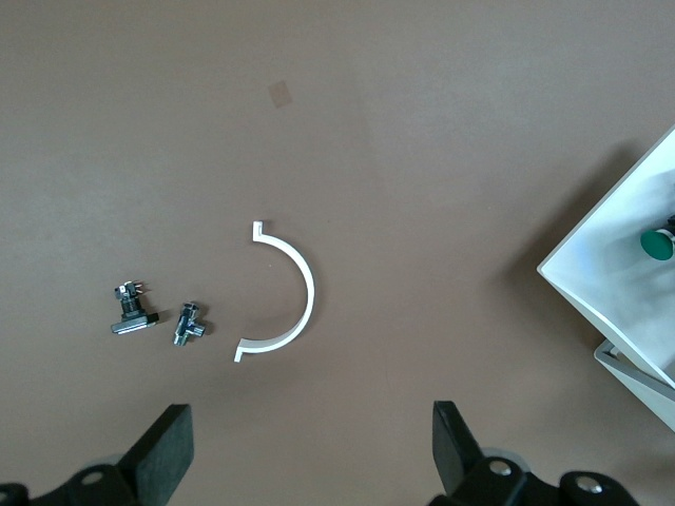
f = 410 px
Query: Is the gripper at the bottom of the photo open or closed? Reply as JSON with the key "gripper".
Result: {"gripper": "open"}
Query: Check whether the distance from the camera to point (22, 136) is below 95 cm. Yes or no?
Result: yes
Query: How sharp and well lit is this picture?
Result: The picture is fairly sharp and evenly lit, with soft shadows beside the objects.
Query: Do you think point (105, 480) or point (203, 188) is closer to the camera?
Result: point (105, 480)
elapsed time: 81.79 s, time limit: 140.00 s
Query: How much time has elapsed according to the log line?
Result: 81.79 s
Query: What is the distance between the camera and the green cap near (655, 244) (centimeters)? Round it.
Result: 50 cm
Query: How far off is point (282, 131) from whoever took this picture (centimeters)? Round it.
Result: 53 cm
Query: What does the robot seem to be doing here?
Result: It seems to be getting ready to pick up small parts from the surface, perhaps to put them in the white bin.
